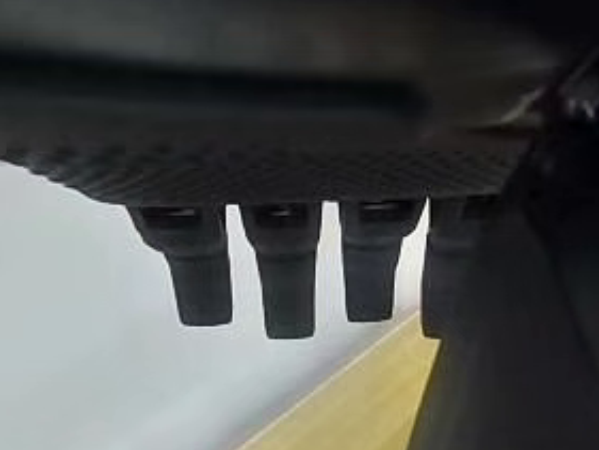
Measured from the camera, is the point at <423, 193> farther than the point at <482, 367>? True or false? Answer: True
So how far away from us is the point at <13, 18> in this picture in inches? Answer: 2.1
how far is it the point at <482, 367> to the point at <13, 18>
I need it in inches. Answer: 2.1
Need depth of the point at <533, 378> from the camera. I need it in inches. Answer: 2.4
Which is more close to camera, the point at <109, 86> or the point at <209, 231>? Answer: point at <109, 86>
